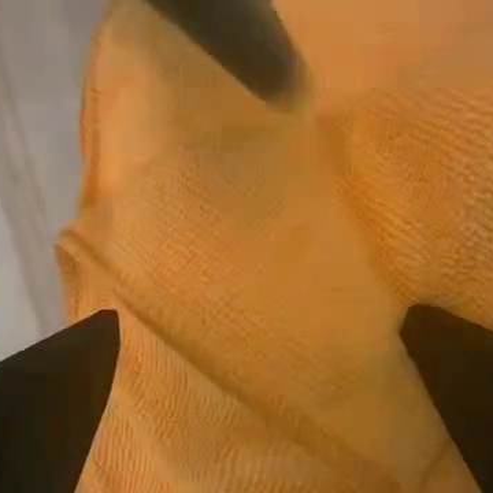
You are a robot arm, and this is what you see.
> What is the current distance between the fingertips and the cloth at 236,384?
2 cm.
